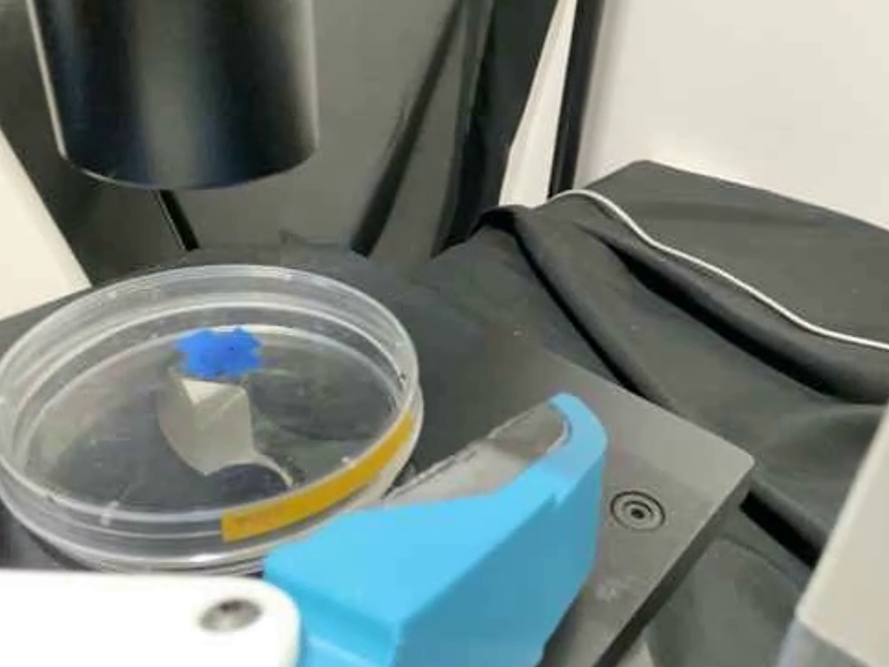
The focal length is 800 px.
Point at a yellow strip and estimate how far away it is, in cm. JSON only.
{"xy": [286, 511], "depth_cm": 16.0}
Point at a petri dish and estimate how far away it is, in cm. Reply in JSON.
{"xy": [89, 468], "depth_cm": 17.5}
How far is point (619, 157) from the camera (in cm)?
97.3
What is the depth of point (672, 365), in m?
0.561
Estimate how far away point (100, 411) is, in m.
0.189
